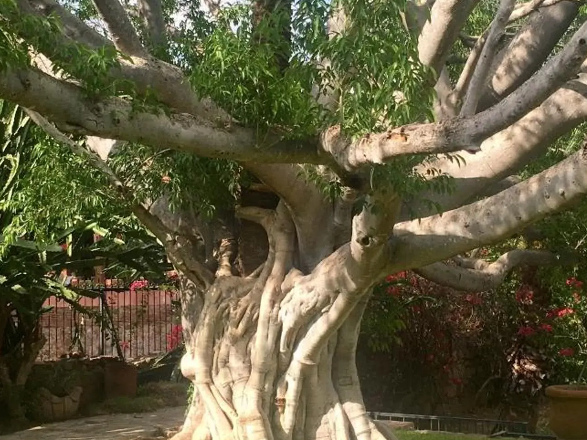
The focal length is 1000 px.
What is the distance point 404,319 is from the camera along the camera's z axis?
12925mm

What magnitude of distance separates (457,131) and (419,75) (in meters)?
0.49

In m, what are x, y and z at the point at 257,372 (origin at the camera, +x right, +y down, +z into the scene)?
(-0.32, 1.34, 8.78)

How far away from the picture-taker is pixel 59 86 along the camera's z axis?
5.95 meters

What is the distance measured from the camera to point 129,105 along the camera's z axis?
20.6ft

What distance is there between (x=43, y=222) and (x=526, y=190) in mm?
4526

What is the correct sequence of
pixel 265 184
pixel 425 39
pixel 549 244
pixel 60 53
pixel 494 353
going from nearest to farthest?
pixel 60 53 < pixel 425 39 < pixel 265 184 < pixel 549 244 < pixel 494 353

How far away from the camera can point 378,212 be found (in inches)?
287

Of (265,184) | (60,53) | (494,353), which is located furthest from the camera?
(494,353)

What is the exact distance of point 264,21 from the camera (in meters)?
7.11

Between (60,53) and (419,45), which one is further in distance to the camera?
(419,45)

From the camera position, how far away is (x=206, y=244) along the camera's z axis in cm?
986

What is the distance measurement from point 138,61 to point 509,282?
8015 millimetres

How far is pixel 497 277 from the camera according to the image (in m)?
10.5

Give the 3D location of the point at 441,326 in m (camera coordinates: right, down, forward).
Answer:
(2.00, 1.43, 13.57)

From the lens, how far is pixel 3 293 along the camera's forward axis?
1127cm

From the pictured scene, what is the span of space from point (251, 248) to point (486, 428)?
4949 millimetres

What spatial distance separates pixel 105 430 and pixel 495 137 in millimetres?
6548

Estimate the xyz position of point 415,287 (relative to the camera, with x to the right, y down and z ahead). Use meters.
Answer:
(1.62, 0.90, 13.28)

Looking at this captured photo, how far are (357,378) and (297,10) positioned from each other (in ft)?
14.3

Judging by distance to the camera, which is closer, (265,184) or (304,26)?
(304,26)

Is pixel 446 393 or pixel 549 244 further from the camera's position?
pixel 446 393

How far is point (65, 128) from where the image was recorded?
20.5 ft
